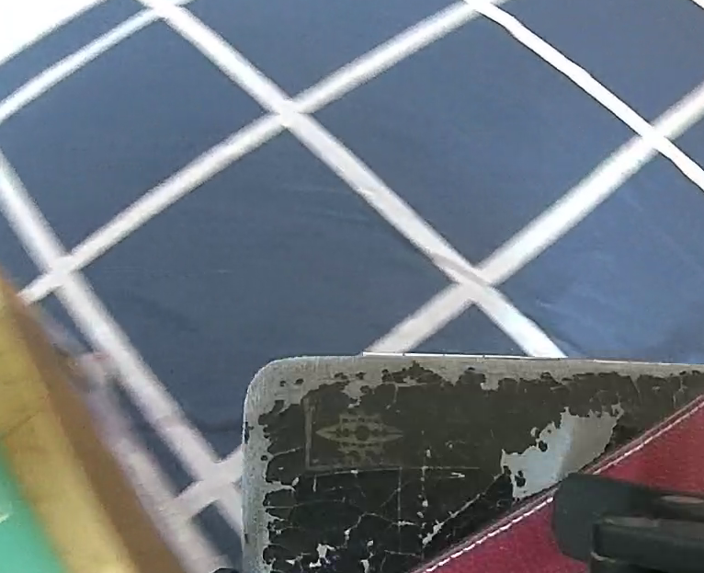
Query: camera to the navy checked bedspread seen at (319, 210) distance pls
(a) 190mm (b) 666mm (c) 356mm (d) 1247mm
Result: c
Query: how far the worn black-and-silver case seen at (410, 503) from the spot at (428, 521)
Report lengths in mm. No need to be exact.
Result: 5mm.
Query: Can you estimate how far the navy checked bedspread seen at (319, 210) is from the spot at (74, 89)?
(a) 193mm (b) 298mm
Result: a
Query: How far off is the spot at (74, 89) from whoever took this picture?
(a) 1061mm (b) 658mm (c) 1710mm (d) 408mm
Result: d
Query: Next, the distance between the spot at (698, 225) and the spot at (466, 48).
(a) 87mm (b) 44mm (c) 22mm (d) 175mm
Result: d
Query: Give me the depth of the worn black-and-silver case seen at (410, 503).
(a) 129mm (b) 75mm (c) 220mm (d) 378mm
Result: a
Query: Give an estimate of the distance between the spot at (673, 475) and the spot at (675, 267).
(a) 169mm (b) 246mm (c) 524mm (d) 359mm
Result: b
